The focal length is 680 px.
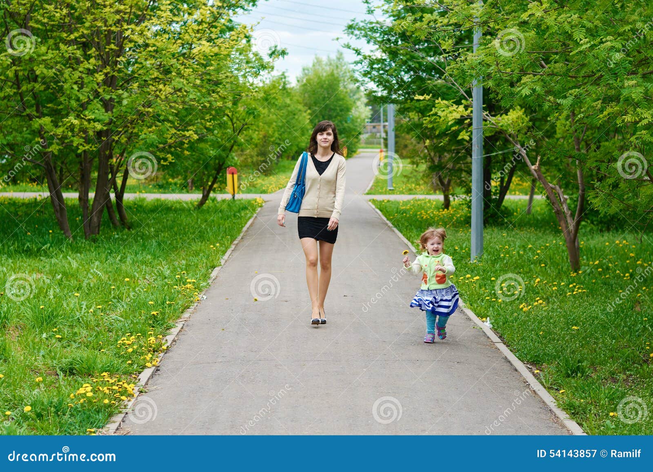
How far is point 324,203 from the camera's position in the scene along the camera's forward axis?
720cm

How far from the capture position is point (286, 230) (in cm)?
1581

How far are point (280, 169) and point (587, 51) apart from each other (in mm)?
44834

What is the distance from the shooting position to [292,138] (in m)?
44.5

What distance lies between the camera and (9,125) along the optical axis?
39.9 ft

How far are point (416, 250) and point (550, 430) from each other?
8165 mm

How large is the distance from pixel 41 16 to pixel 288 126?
27599 mm

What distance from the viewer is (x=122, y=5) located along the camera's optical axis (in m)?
12.0

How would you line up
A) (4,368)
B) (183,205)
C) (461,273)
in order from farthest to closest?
(183,205) > (461,273) > (4,368)

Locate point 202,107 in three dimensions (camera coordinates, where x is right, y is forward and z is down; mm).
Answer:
(-2509, 13867, -2596)

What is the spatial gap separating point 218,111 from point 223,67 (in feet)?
4.79

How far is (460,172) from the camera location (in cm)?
1866

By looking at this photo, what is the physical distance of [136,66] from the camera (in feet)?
42.5

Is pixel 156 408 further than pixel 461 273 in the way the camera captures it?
No

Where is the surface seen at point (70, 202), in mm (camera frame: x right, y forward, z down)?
(-8420, 22547, -1102)

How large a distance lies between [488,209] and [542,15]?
1324 centimetres

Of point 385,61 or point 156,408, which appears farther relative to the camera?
point 385,61

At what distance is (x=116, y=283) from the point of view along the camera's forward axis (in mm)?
9023

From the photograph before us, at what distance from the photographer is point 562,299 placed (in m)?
8.84

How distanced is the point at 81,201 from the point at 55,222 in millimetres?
1151

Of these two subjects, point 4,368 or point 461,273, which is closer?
point 4,368

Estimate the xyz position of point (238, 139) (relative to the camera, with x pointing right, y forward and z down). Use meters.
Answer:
(-2.55, 19.88, -2.81)

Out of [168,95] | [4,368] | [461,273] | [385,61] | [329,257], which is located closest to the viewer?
[4,368]
